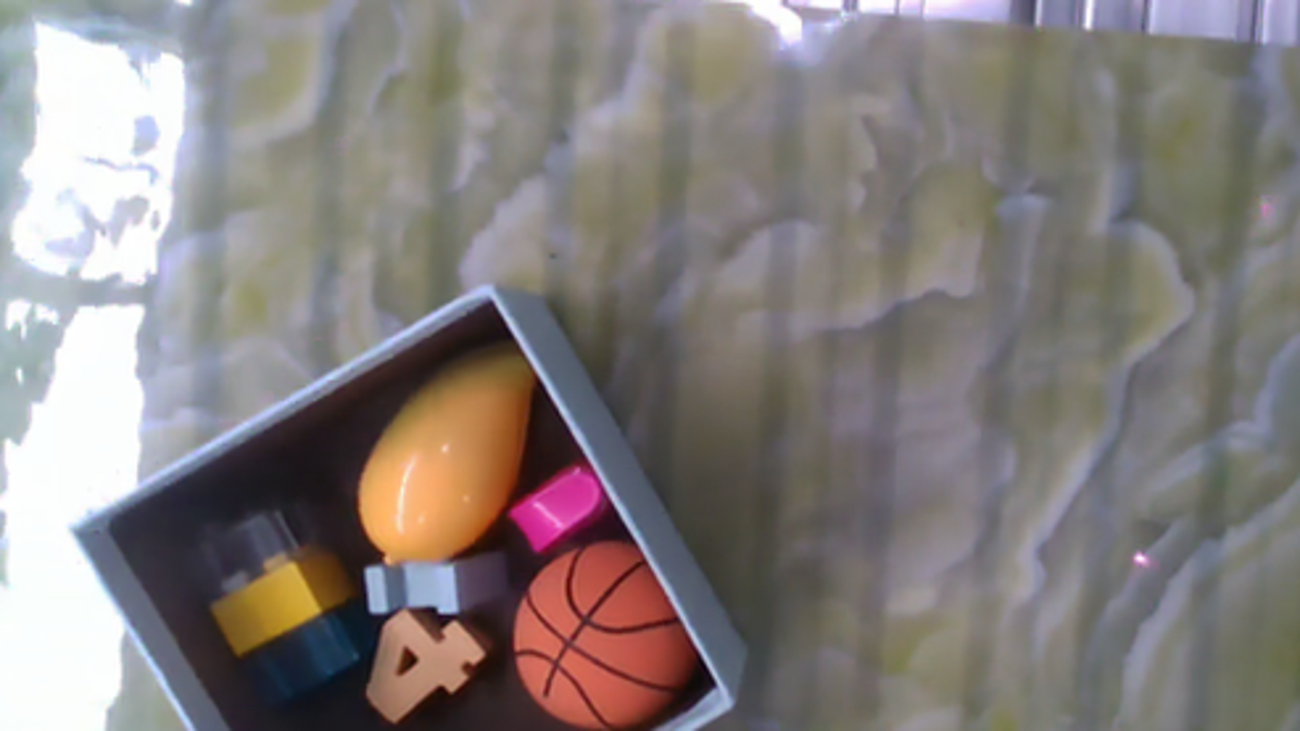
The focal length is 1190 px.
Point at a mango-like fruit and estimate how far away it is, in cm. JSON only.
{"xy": [439, 476], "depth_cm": 38.4}
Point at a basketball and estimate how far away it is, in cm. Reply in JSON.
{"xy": [605, 653], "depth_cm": 36.3}
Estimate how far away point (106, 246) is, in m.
0.411
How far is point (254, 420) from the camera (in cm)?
34.9
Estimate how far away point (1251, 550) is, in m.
0.427
